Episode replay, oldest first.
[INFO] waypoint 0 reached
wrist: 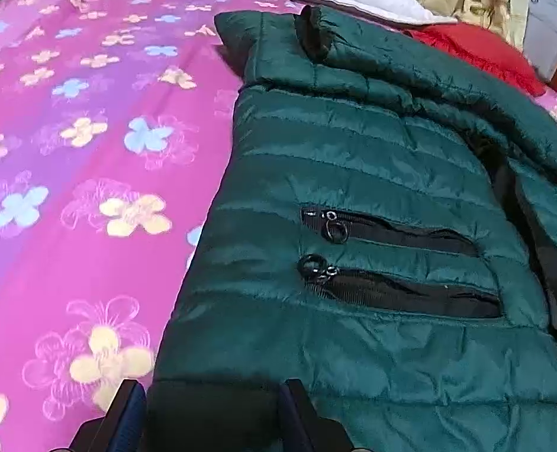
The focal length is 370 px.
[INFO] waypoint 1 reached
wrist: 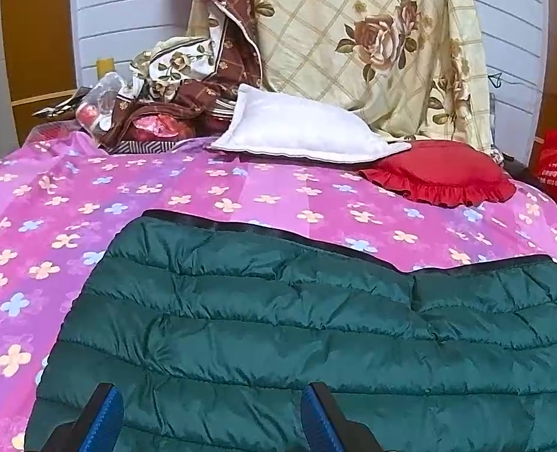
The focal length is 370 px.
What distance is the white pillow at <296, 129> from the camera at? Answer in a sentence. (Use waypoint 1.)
The camera is separated from the white pillow at <296, 129> by 806 mm.

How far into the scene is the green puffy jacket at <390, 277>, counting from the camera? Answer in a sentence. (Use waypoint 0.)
The image puts the green puffy jacket at <390, 277> at a depth of 173 mm.

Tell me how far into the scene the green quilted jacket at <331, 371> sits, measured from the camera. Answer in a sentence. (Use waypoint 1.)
The green quilted jacket at <331, 371> sits 181 mm from the camera.

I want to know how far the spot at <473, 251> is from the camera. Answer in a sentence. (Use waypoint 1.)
By my estimate, the spot at <473, 251> is 530 mm from the camera.

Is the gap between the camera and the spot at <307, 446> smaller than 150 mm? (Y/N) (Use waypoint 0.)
Y

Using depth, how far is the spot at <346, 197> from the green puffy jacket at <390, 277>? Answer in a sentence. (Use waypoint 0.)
The estimated distance from the green puffy jacket at <390, 277> to the spot at <346, 197> is 55 mm.

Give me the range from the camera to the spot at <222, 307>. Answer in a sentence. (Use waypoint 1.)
From the lens, the spot at <222, 307> is about 219 mm away.

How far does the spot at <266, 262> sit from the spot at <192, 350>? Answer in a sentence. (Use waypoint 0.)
A string stretched from the spot at <192, 350> to the spot at <266, 262> would measure 53 mm.

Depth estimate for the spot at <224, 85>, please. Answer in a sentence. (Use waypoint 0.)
From where the picture was taken, the spot at <224, 85> is about 330 mm away.

